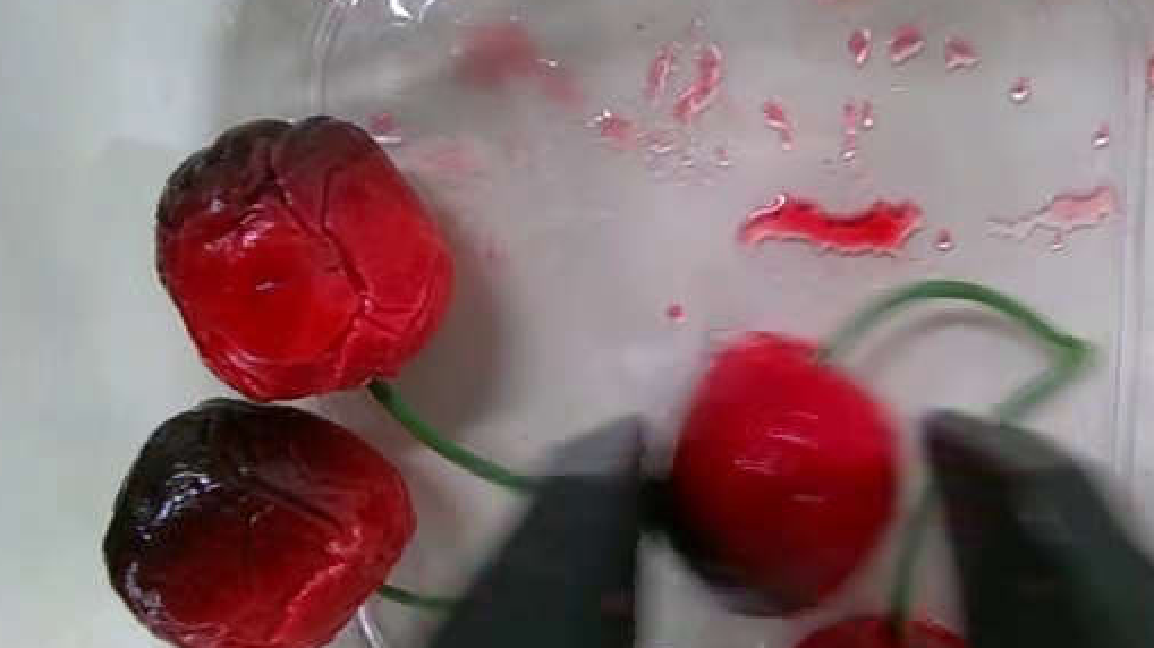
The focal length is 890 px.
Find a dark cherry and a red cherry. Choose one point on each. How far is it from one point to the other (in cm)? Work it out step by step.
Dark cherry: at (304, 263), depth ≈ 9.2 cm
Red cherry: at (259, 524), depth ≈ 9.7 cm
Difference in the image plane ≈ 2.9 cm
Depth difference = 9.7 − 9.2 = 0.5 cm
Distance = √(difference in the image plane² + depth difference²) = √(2.9² + 0.5²) = 2.9 cm
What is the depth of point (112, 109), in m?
0.11
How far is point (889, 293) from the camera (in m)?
0.11
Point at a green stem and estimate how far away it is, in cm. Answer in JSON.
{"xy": [425, 433], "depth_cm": 11.5}
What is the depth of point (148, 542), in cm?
9.7
